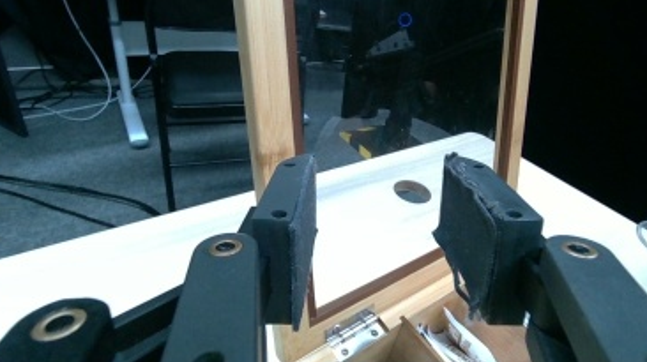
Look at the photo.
Prompt: In this picture, how far from the camera is the hinge at (359, 331)? Round it.
Response: Around 24 cm.

Prompt: What's the minimum gripper opening that fits around the hinge at (359, 331)? Round it.
Response: Around 2 cm.

